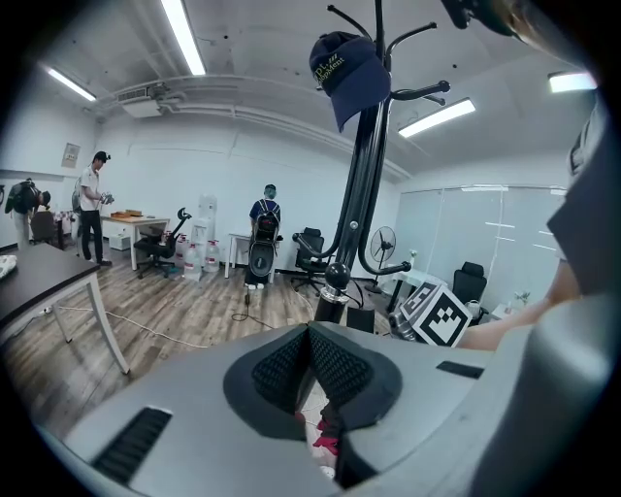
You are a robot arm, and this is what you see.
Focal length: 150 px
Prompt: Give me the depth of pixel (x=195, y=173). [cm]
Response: 218.0 centimetres

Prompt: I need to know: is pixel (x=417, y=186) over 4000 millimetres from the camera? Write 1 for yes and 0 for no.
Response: 0

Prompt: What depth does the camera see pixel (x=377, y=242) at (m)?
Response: 3.192 metres

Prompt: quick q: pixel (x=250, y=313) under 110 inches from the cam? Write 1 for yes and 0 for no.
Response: 1

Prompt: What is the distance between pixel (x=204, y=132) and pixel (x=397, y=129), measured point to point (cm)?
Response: 384.3 centimetres

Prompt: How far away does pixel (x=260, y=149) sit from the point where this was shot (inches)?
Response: 95.9 inches

